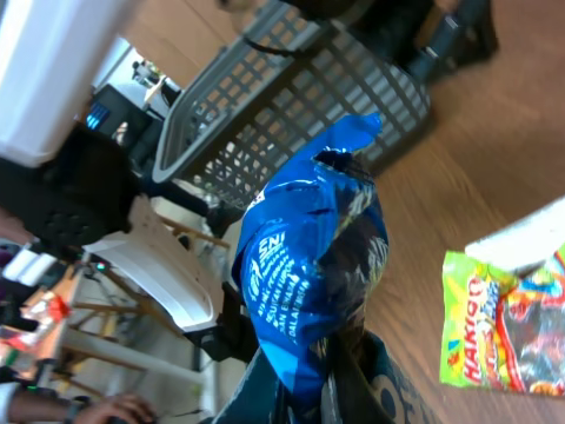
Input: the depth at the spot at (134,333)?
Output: It's roughly 3.355 m from the lens.
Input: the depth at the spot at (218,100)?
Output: It's roughly 0.777 m from the lens.
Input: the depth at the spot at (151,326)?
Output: It's roughly 3.226 m from the lens.
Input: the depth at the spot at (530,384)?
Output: It's roughly 0.330 m from the lens.
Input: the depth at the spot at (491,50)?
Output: It's roughly 0.280 m from the lens.
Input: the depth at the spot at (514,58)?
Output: It's roughly 0.583 m from the lens.
